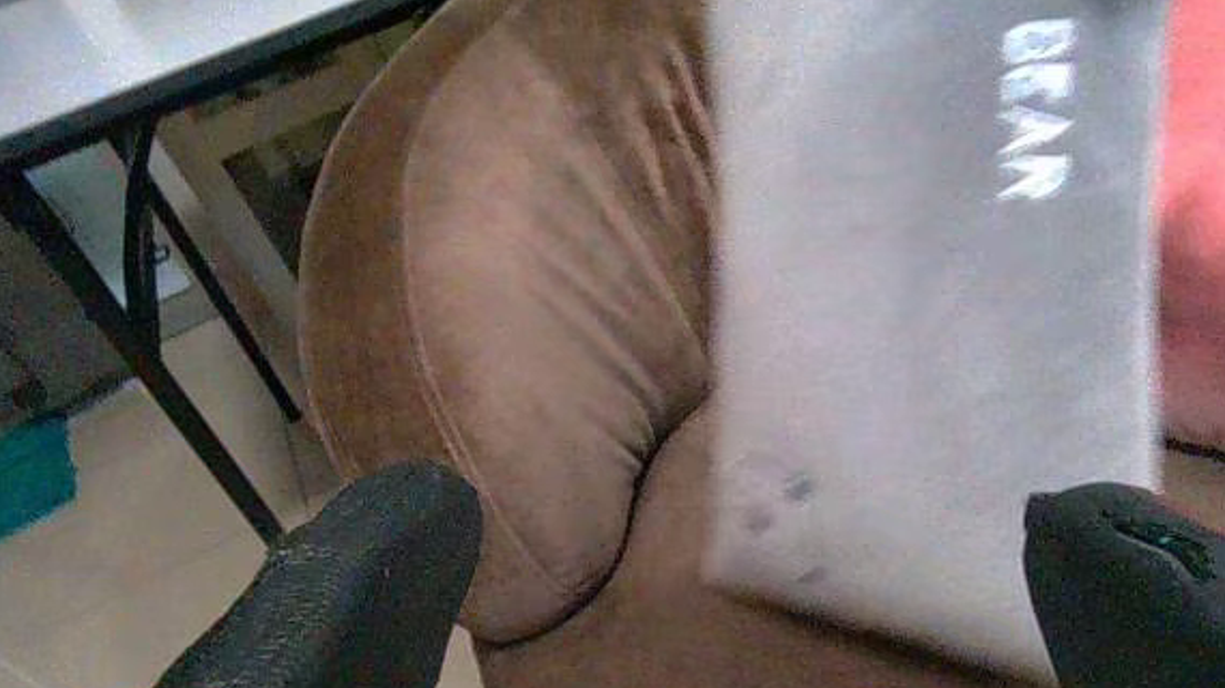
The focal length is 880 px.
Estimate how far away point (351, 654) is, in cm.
6.7
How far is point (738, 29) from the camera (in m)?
0.39
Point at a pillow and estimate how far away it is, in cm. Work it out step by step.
Location: (944, 291)
Edge pixels: (718, 304), (1150, 304)
Size in the image = 1150 - 718 = 432 px
True size ~ 18.0 cm
Depth = focal length * true size / size in the image = 880 * 18.0 / 432 = 36.7 cm
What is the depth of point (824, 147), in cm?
36.2
